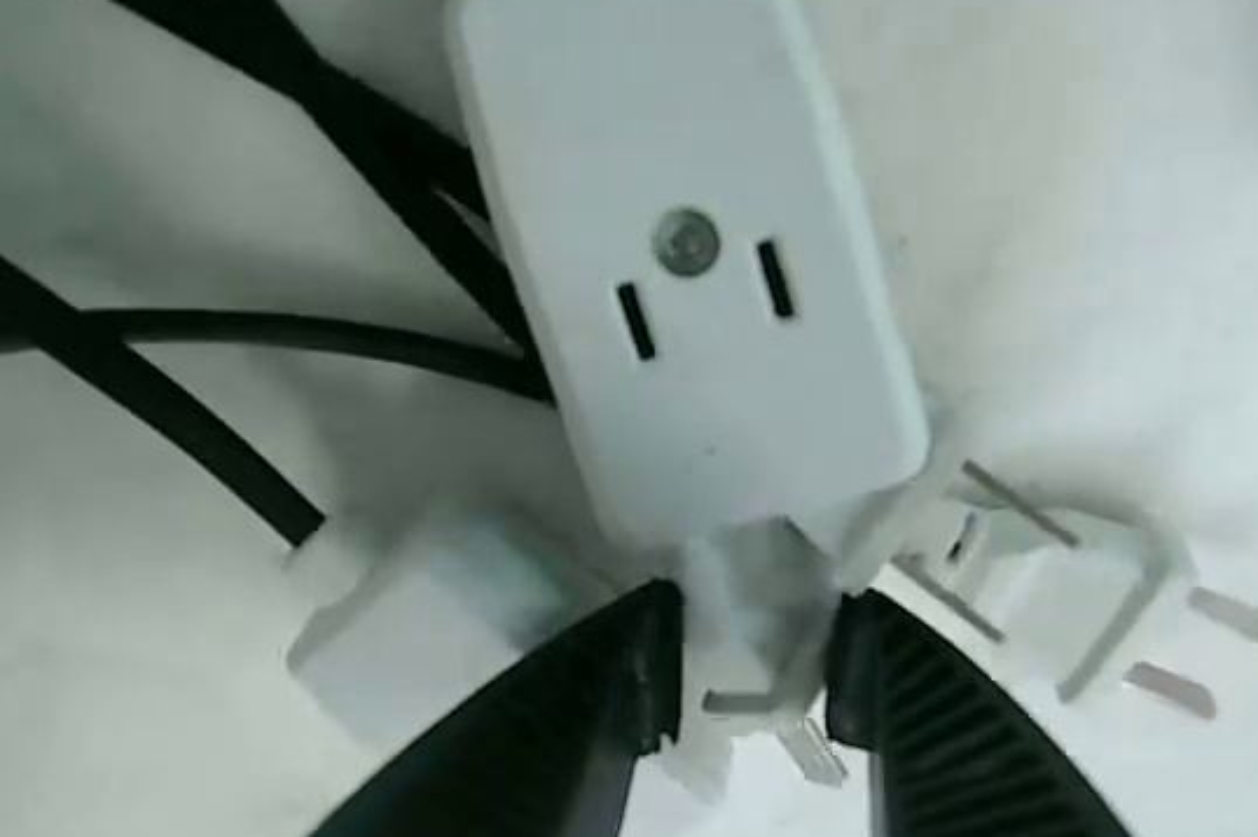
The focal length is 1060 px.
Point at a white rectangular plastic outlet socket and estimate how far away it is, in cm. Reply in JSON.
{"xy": [686, 234], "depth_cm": 8.9}
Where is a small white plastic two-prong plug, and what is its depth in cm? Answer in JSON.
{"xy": [758, 676], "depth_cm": 12.4}
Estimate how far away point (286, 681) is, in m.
0.141
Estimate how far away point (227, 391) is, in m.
0.122
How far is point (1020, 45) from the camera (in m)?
0.103
